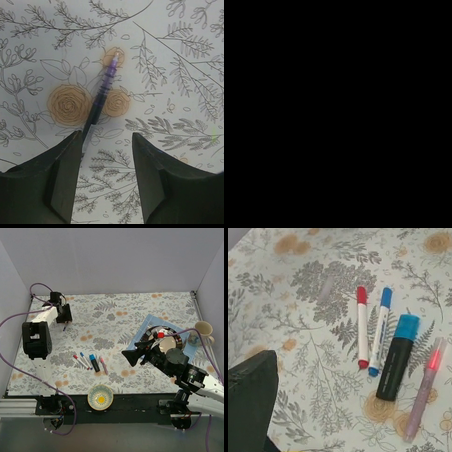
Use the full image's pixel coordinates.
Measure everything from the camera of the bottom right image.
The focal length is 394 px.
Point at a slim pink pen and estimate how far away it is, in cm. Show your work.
Location: (425, 386)
Edges: (407, 440), (442, 339)
Apparent size = sqrt((442 - 407)^2 + (440 - 339)^2) = 107 px
Physical size: about 11.7 cm
Distance from the camera = focal length * physical size / apparent size = 394 * 11.7 / 107 = 43.1 cm
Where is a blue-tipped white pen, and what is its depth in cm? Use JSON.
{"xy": [381, 331], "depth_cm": 48.8}
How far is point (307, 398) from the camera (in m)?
0.485
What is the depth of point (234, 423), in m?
0.107
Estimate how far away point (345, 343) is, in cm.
51.0
